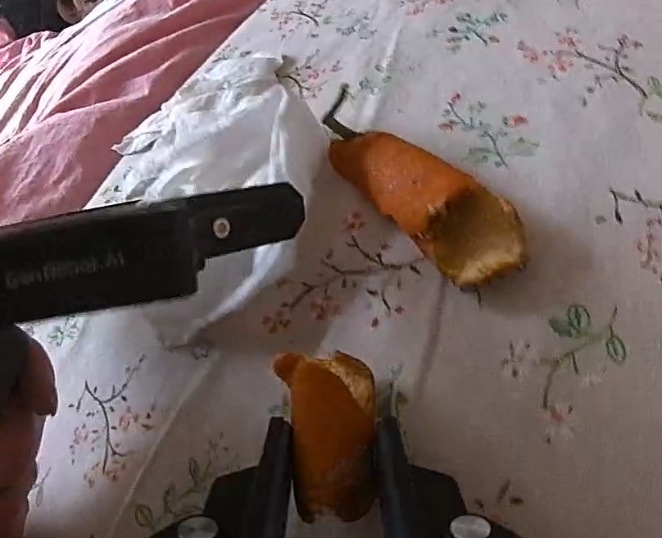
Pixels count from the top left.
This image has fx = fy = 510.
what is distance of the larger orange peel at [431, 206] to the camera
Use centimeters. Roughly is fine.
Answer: It's roughly 15 cm from the lens.
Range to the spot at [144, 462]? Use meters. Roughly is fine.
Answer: The spot at [144, 462] sits about 0.16 m away.
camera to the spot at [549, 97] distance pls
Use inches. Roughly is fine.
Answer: I'd estimate 7 in.
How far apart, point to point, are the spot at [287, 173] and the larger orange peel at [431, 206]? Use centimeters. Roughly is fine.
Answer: Somewhere around 7 cm.
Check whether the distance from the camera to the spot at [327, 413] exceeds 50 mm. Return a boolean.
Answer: true
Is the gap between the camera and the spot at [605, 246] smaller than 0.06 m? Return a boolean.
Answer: false
